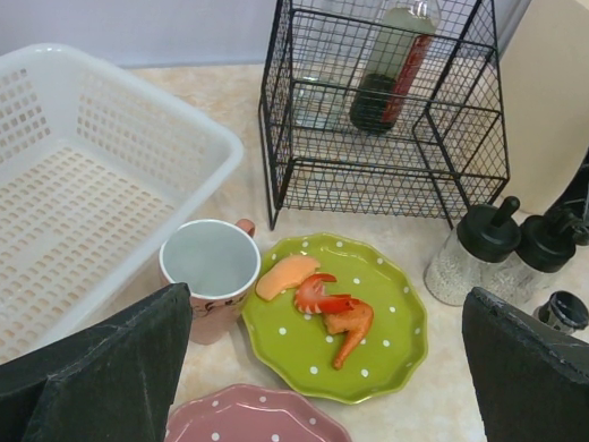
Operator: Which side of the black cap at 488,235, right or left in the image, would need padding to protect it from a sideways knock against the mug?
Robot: left
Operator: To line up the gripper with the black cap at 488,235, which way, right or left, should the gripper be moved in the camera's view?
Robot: right
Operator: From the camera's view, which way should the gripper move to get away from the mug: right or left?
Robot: right
